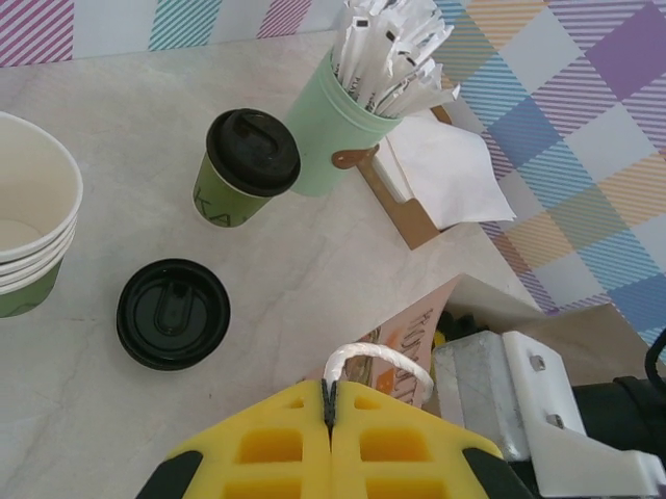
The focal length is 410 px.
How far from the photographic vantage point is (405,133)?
63.6 centimetres

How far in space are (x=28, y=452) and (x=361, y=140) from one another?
0.395 m

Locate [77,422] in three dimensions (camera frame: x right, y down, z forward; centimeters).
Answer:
(-19.2, 13.2, 31.1)

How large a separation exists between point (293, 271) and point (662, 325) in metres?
0.632

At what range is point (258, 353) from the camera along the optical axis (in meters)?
0.409

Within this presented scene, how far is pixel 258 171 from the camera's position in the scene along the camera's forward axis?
349 mm

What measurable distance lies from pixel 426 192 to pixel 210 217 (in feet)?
1.042

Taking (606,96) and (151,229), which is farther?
(606,96)

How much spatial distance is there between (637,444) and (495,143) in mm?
633

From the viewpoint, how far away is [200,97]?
50.4 centimetres

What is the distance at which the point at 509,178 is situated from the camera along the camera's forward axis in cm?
72.5

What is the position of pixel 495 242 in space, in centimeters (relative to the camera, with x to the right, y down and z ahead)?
(32.5, -1.6, 78.5)

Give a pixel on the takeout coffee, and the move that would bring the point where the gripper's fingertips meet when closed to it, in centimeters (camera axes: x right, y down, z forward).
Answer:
(248,166), offset (-6.7, -10.6, 25.2)

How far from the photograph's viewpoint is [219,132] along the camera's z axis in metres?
0.352

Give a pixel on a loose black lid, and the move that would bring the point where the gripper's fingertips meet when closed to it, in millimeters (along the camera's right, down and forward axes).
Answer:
(172, 312), offset (-133, 18, 256)

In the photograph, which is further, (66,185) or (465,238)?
(465,238)

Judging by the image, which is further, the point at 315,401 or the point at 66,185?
the point at 66,185

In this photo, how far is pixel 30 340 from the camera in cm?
31.6

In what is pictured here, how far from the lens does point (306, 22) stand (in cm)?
65.5
